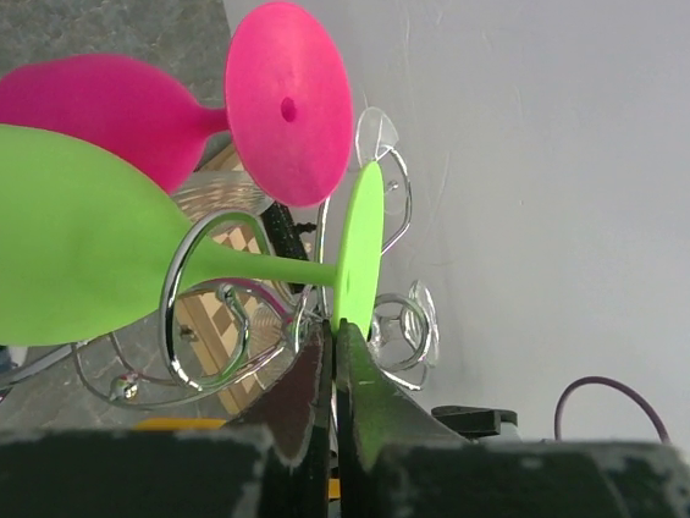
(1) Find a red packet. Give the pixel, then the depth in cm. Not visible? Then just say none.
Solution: none
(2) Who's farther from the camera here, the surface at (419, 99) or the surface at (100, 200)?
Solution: surface at (419, 99)
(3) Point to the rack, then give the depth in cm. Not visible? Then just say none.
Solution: (169, 290), 16.0 centimetres
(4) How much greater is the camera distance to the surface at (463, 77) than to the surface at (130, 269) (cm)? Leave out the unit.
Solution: 55.7
